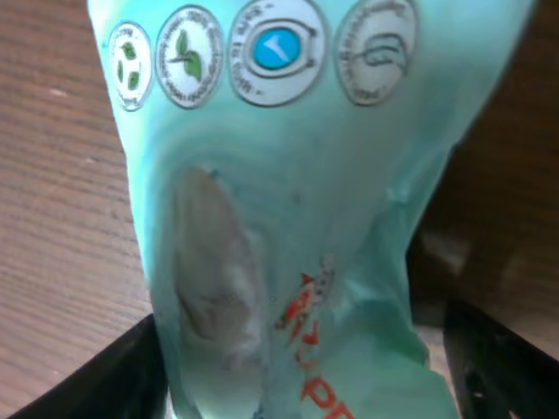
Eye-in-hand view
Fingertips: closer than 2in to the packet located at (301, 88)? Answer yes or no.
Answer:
No.
